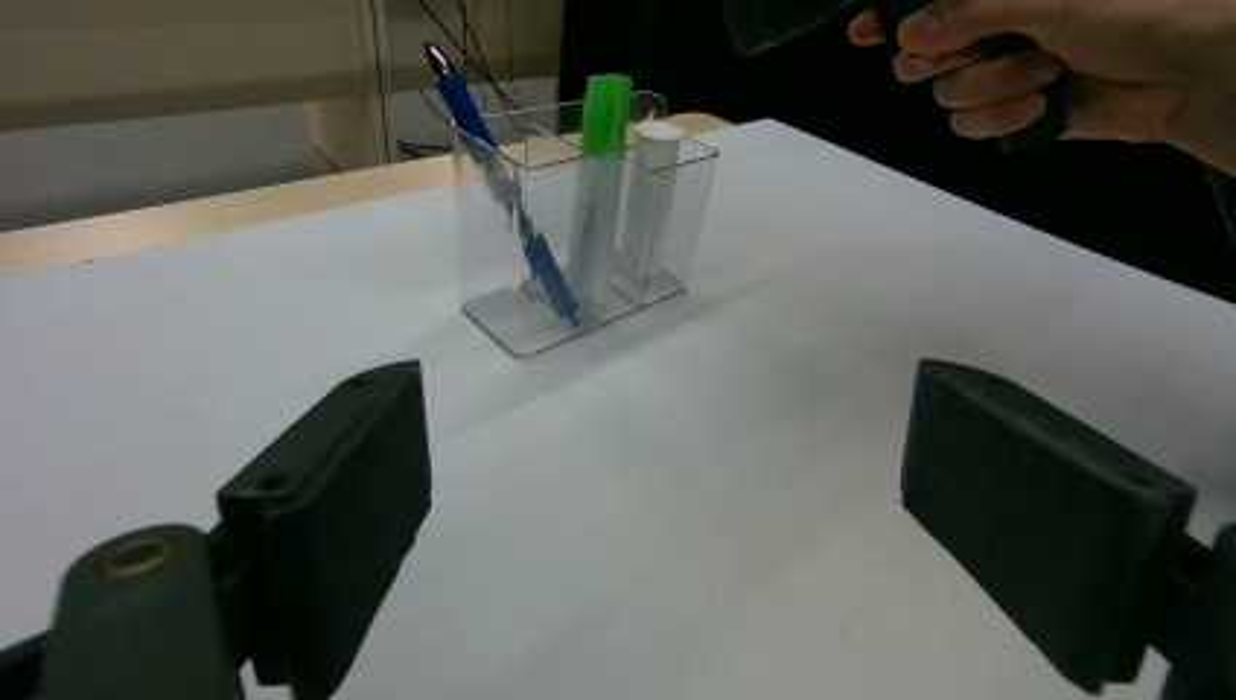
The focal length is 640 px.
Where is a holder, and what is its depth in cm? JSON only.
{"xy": [543, 185], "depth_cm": 26.4}
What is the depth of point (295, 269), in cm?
35.8
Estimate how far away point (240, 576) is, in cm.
6.5
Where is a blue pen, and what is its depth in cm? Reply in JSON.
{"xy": [453, 88], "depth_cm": 27.7}
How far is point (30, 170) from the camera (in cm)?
178.5
